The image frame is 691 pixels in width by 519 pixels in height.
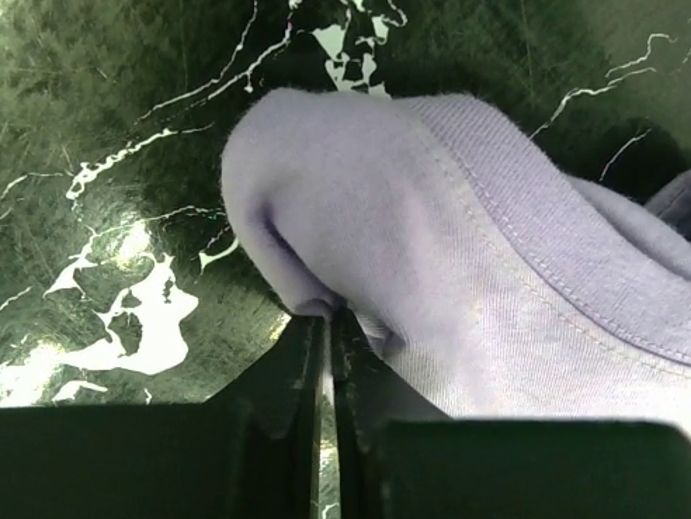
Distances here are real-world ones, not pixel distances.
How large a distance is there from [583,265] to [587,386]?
3.6cm

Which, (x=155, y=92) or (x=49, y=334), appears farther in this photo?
(x=49, y=334)

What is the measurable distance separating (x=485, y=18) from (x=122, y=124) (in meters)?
0.079

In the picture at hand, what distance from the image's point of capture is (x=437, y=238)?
4.88 inches

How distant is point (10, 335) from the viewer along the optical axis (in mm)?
132

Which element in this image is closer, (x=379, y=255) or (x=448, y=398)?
(x=379, y=255)

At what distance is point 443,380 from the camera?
0.474 feet

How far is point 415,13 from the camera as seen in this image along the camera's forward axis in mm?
112

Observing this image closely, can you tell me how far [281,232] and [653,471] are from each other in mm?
101

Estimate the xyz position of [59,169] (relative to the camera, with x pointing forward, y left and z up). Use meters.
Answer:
(0.113, 0.060, 0.019)

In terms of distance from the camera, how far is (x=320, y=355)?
11.2 centimetres

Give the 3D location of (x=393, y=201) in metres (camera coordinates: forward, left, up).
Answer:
(0.119, -0.010, 0.013)

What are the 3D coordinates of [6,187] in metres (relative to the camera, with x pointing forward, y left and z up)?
(0.112, 0.071, 0.015)

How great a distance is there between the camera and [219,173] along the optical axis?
0.400ft

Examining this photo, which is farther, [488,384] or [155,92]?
[488,384]

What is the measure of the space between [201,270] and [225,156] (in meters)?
0.032

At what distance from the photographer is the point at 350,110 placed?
11.5cm

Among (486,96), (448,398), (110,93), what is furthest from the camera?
(448,398)

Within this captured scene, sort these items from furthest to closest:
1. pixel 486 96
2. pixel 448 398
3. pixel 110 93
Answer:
pixel 448 398, pixel 486 96, pixel 110 93

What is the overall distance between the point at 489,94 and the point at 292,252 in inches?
2.32

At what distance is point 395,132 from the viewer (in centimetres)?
11.5

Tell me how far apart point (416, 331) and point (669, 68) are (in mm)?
90

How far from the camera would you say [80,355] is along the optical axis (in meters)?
0.141
